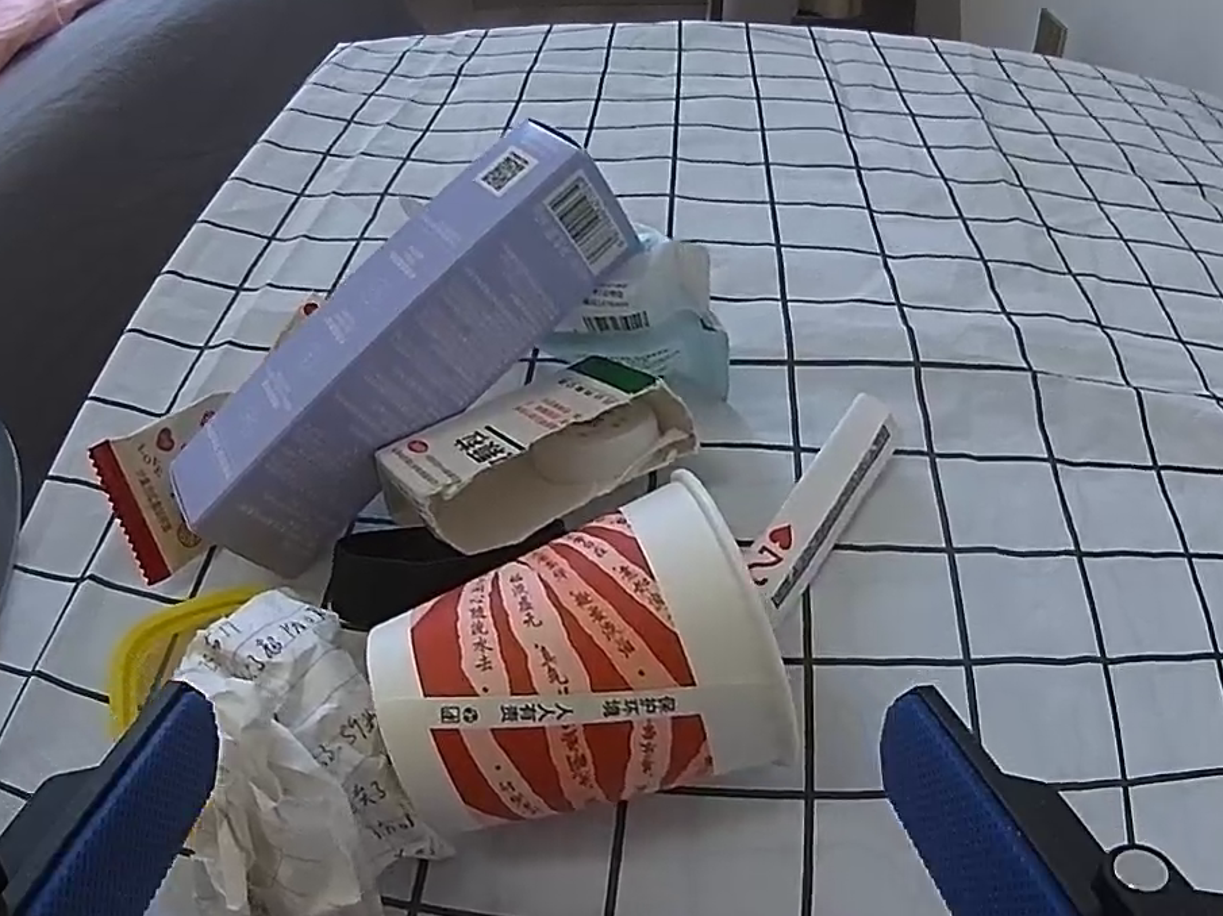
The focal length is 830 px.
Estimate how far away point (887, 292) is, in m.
0.310
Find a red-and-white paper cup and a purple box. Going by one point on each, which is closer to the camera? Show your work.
Red-and-white paper cup: pixel (614, 661), depth ≈ 15.7 cm
Purple box: pixel (479, 276), depth ≈ 21.7 cm
Compare the depths: 15.7 < 21.7
Closer to the camera: red-and-white paper cup
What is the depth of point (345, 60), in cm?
50.5
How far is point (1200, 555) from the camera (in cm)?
21.6
